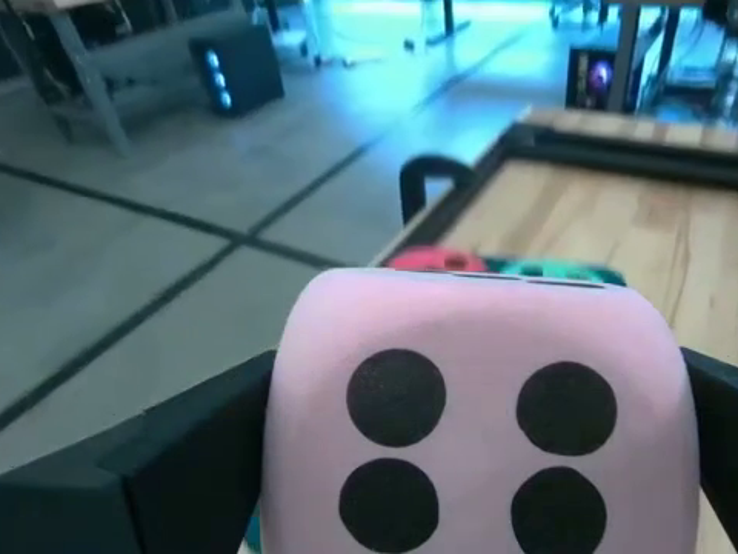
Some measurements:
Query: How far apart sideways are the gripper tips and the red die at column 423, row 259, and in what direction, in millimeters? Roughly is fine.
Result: left: 20 mm
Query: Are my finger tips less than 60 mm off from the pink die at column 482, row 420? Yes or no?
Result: yes
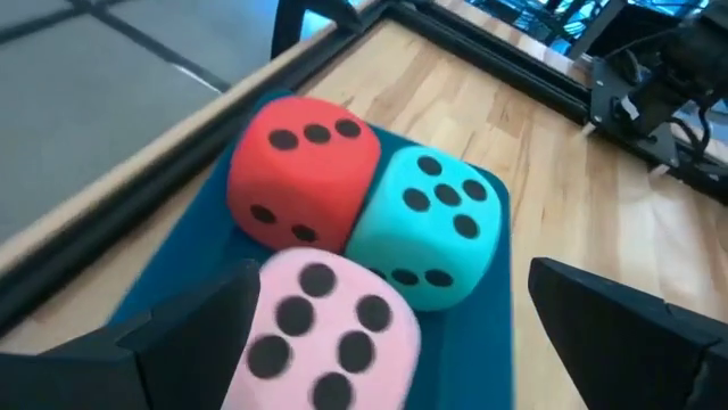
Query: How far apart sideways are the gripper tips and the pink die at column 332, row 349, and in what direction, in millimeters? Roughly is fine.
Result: left: 24 mm
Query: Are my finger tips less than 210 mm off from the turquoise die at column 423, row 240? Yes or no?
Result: yes
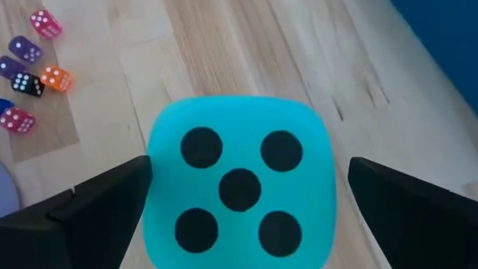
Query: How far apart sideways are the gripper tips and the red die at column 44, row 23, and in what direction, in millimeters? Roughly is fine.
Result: left: 138 mm
